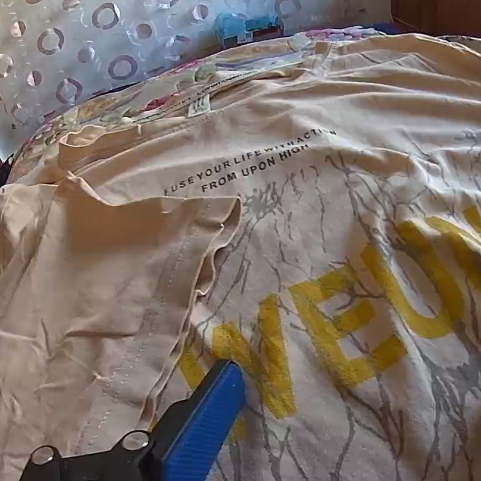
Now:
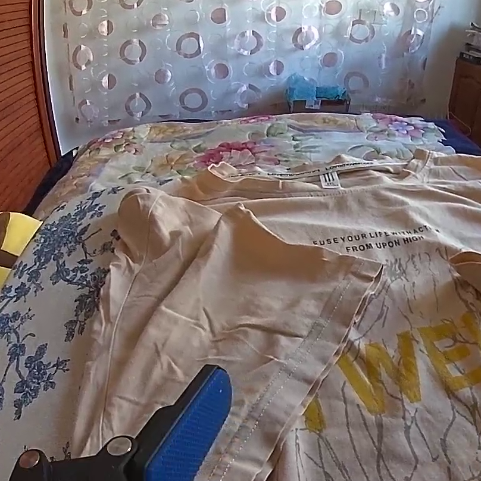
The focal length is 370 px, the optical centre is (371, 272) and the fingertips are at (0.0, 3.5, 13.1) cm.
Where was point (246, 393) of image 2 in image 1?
[71, 431]
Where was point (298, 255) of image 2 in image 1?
[135, 215]
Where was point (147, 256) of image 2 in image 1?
[3, 267]
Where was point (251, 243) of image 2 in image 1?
[85, 217]
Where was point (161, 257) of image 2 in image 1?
[8, 265]
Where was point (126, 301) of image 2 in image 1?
out of view
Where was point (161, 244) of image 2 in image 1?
[11, 248]
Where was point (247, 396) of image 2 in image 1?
[71, 436]
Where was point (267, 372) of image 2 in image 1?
[89, 398]
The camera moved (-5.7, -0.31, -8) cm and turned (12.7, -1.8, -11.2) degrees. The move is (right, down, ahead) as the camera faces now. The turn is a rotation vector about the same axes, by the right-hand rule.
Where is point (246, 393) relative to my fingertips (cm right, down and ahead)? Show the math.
Match in image 1: (71, 431)
Lens distortion: too large to triangulate
Estimated depth ~ 16.3 cm
Right of the camera ~ -6.0 cm
Down from the camera ~ 5.8 cm
From the fingertips = (right, down, depth) - fingertips = (-6.0, 5.8, 16.3) - (0.0, 3.5, 13.1) = (-6.0, 2.3, 3.2) cm
Between the fingers? no
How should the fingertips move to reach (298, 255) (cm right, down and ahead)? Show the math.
Match in image 1: (135, 215)
Lens distortion: too large to triangulate
Estimated depth ~ 23.4 cm
Right of the camera = (x - centre x) * depth / focal length = (298 - 371) * 23.4 / 370 = -4.6 cm
Down from the camera = (y - centre y) * depth / focal length = (255 - 272) * 23.4 / 370 = -1.1 cm
From the fingertips = (right, down, depth) - fingertips = (-4.6, -1.1, 23.4) - (0.0, 3.5, 13.1) = (-4.6, -4.6, 10.3) cm
Between the fingers? no
